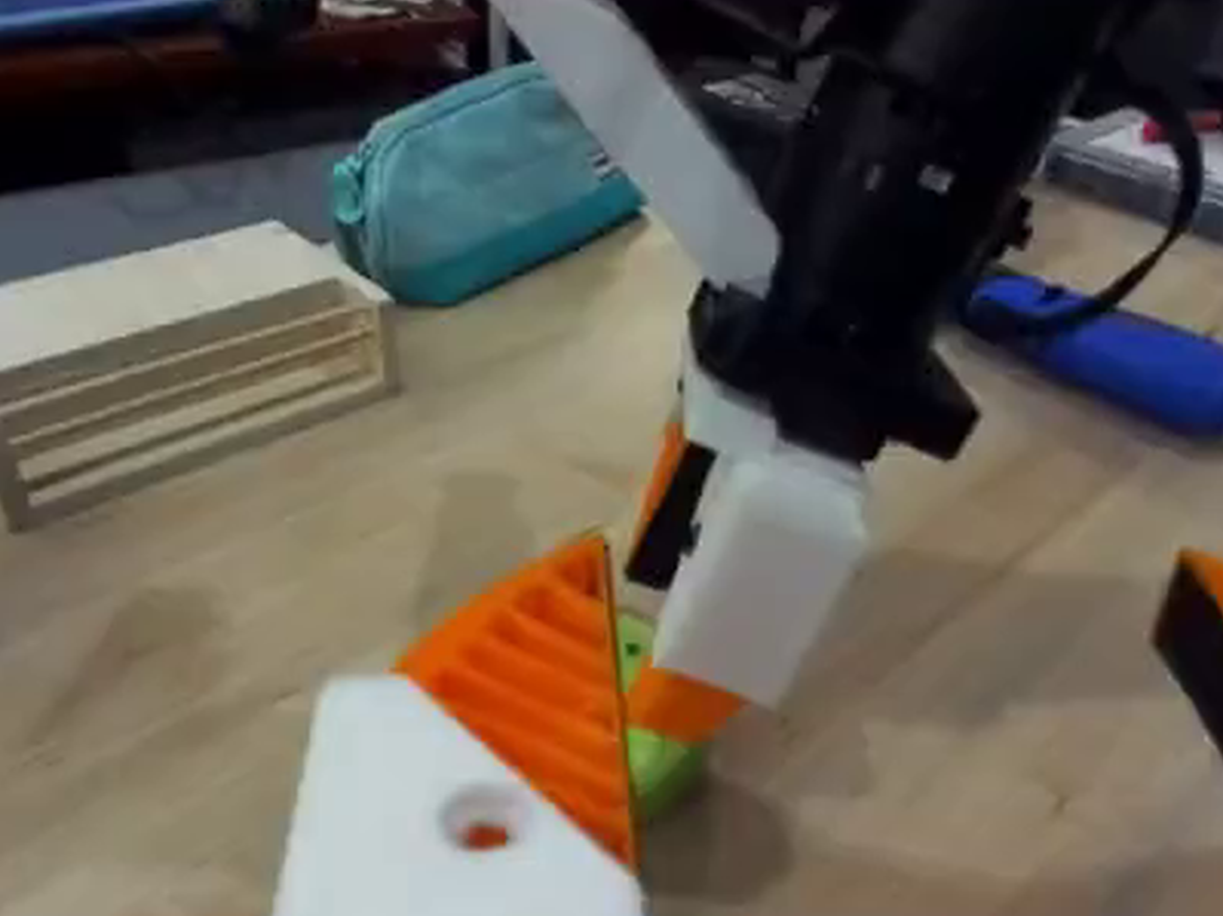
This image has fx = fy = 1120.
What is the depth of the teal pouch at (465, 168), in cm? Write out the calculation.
Physical span ≈ 10.3 cm
Edge pixels: (433, 99), (514, 274)
Span in the image = √((514 - 433)² + (274 - 99)²) = 193 px
Depth = focal length × physical span / span in the image = 1120 × 10.3 / 193 = 59.8 cm
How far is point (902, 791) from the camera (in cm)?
37.0
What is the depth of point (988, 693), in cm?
40.9
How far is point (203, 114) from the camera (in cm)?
143.2
